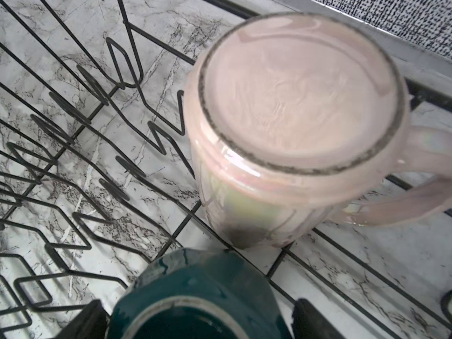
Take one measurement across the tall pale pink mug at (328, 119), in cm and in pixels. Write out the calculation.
Real size ≈ 7.5 cm
Endpoints: (190, 146), (409, 104)
Apparent size = √((409 − 190)² + (146 − 104)²) = 223 px
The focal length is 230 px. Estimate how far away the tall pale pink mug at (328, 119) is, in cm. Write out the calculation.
Distance from the camera = focal length × real size / apparent size = 230 × 7.5 / 223 = 7.7 cm
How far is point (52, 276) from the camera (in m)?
0.23
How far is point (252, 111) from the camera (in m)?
0.08
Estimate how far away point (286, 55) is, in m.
0.09
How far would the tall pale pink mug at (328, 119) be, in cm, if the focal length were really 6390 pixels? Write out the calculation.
Distance from the camera = focal length × real size / apparent size = 6390 × 7.5 / 223 = 214.9 cm
